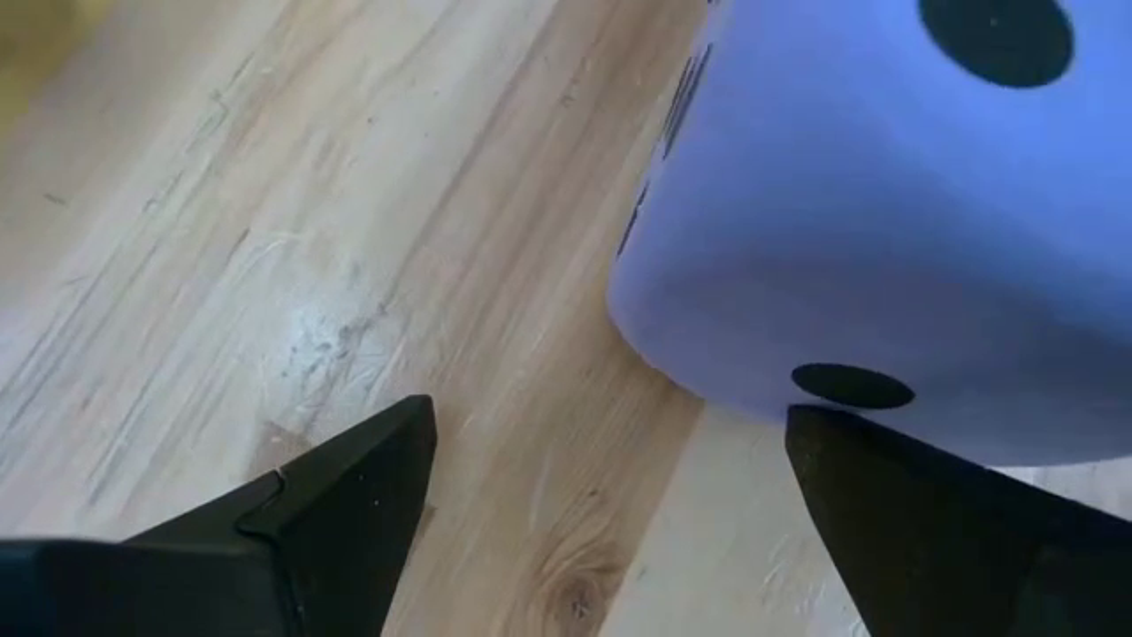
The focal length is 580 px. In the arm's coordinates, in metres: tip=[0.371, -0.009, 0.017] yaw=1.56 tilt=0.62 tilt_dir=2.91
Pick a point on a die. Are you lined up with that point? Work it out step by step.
Die: pixel (885, 213)
Spot straight below the gripper: (596, 432)
Offset right in the picture ≈ 0.013 m
Offset up in the picture ≈ 0.016 m
Picture right, in the arm's axes = (cos(yaw), sin(yaw)) = (cos(1.56), sin(1.56)) = (0.011, 1.000)
Picture up, in the arm's axes = (-sin(yaw), cos(yaw)) = (-1.000, 0.011)
Move = offset right × picture right + offset up × picture up = 0.013 × (0.011, 1.000) + 0.016 × (-1.000, 0.011) = (-0.016, 0.013) m
New position = tip + move = (0.371, -0.009) + (-0.016, 0.013) = (0.355, 0.004) m
Distance to move = √((-0.016)² + 0.013²) = 0.021 m
Lined up (within 0.02 m)? 0.021 ≥ 0.02, so no
